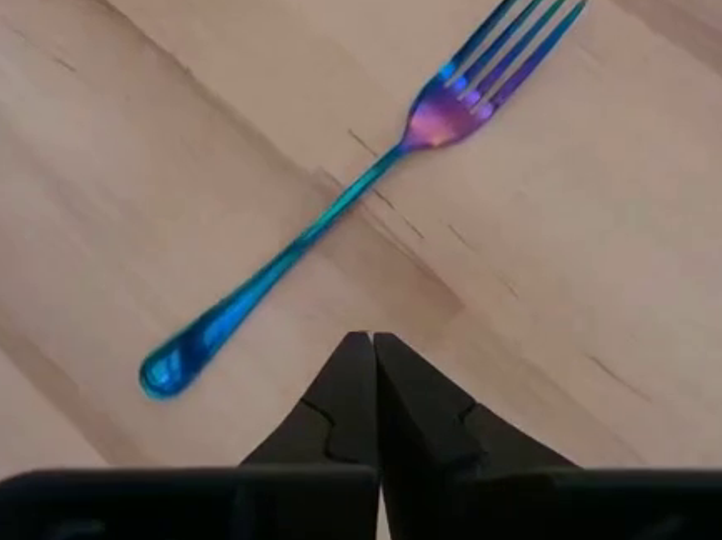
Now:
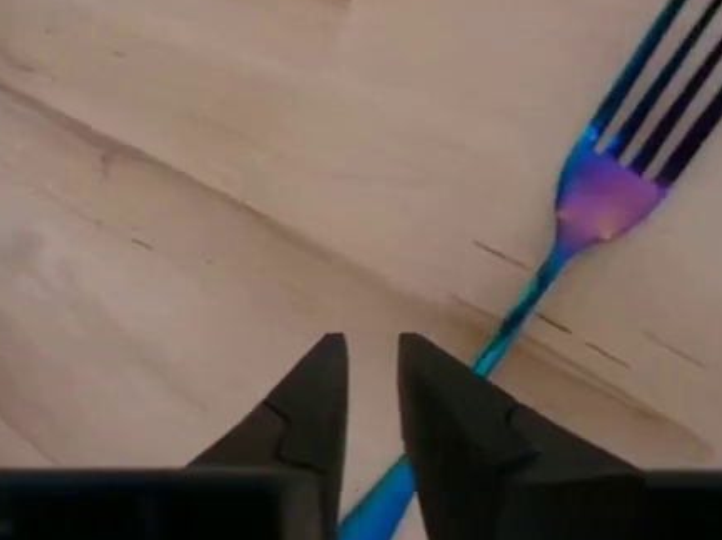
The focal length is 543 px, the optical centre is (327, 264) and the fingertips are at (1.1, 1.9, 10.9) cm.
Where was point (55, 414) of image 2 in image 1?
out of view
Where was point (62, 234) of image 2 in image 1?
out of view
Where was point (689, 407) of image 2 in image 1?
[456, 275]
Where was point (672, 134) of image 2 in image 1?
[496, 83]
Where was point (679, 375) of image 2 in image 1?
[456, 252]
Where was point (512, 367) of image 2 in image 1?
[349, 223]
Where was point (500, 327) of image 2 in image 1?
[346, 195]
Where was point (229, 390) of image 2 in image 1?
[114, 209]
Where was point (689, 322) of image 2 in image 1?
[472, 216]
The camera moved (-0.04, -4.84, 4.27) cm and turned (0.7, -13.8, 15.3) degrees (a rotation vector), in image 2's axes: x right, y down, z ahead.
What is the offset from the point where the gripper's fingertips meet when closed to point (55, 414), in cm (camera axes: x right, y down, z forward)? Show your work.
In image 1: out of view, so can't triangulate
Estimated depth ≈ 23.2 cm
Right of the camera = (x - centre x) * depth / focal length = (55 - 327) * 23.2 / 543 = -11.6 cm
Down from the camera = (y - centre y) * depth / focal length = (414 - 264) * 23.2 / 543 = 6.4 cm
From the fingertips = (right, down, depth) - fingertips = (-11.6, 6.4, 23.2) - (1.1, 1.9, 10.9) = (-12.7, 4.5, 12.3) cm
Between the fingers? no
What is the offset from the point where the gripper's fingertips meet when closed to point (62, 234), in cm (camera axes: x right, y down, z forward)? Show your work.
In image 1: out of view, so can't triangulate
Estimated depth ≈ 22.6 cm
Right of the camera = (x - centre x) * depth / focal length = (62 - 327) * 22.6 / 543 = -11.0 cm
Down from the camera = (y - centre y) * depth / focal length = (234 - 264) * 22.6 / 543 = -1.2 cm
From the fingertips = (right, down, depth) - fingertips = (-11.0, -1.2, 22.6) - (1.1, 1.9, 10.9) = (-12.1, -3.1, 11.7) cm
Between the fingers? no
